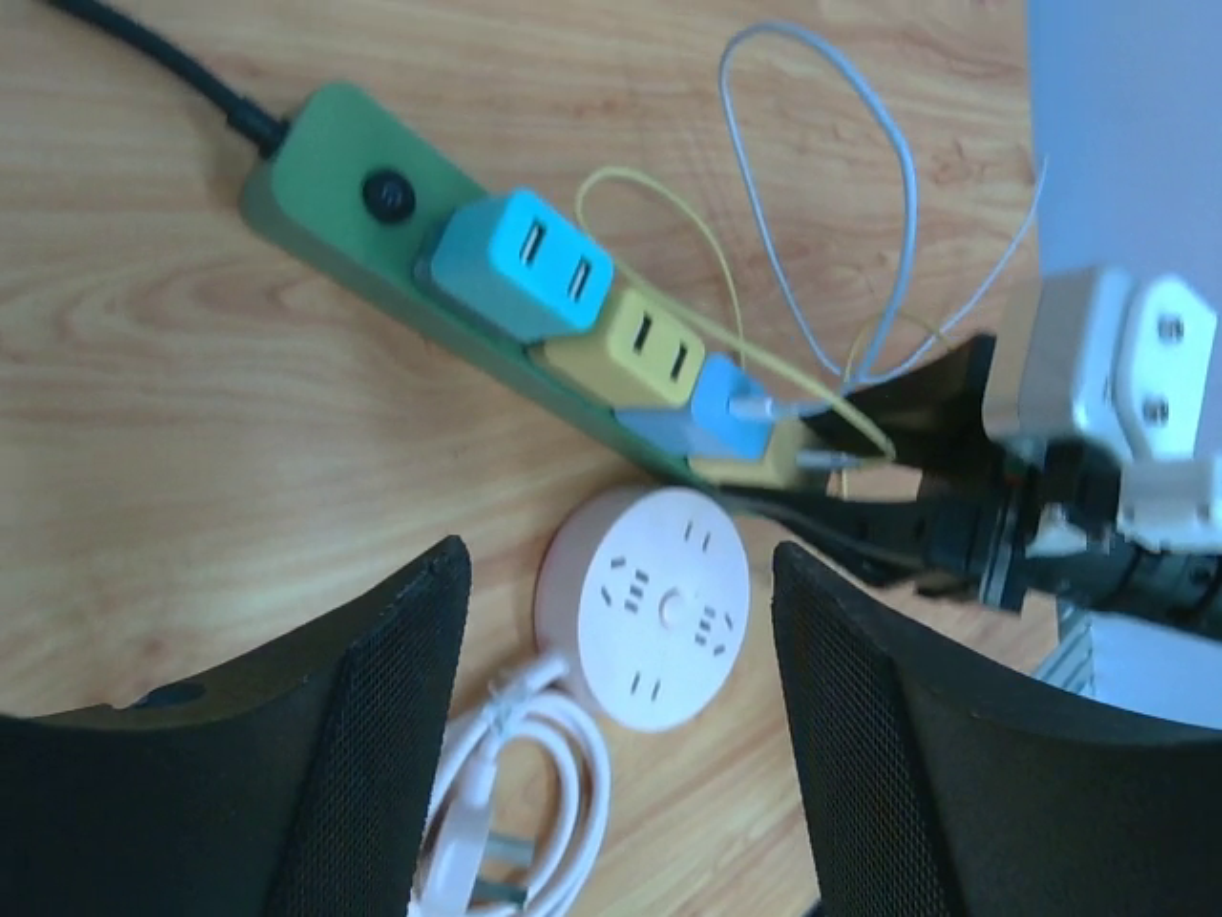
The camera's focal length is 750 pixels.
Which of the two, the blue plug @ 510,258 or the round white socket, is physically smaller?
blue plug

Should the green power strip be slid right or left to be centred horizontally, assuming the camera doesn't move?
right

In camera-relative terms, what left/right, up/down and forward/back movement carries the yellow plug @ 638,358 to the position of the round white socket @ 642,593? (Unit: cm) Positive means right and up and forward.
[0.3, -8.3, 7.2]

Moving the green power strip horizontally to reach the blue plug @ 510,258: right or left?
right

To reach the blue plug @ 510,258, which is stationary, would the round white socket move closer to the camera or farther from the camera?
closer

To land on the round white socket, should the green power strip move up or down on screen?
down

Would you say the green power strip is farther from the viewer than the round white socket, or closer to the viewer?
closer

